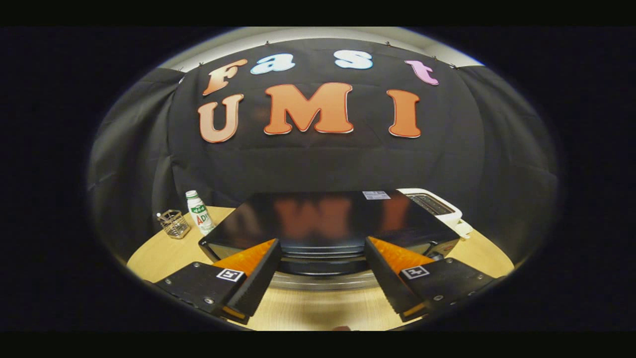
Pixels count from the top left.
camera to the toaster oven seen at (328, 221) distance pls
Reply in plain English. Looks like 240 mm.
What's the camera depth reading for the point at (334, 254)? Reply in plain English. Roughly 167 mm.
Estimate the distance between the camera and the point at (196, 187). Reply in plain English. The depth is 849 mm.
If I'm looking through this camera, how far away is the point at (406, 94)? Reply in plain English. Roughly 598 mm from the viewpoint.
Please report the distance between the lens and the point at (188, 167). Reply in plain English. The camera is 803 mm from the point at (188, 167).
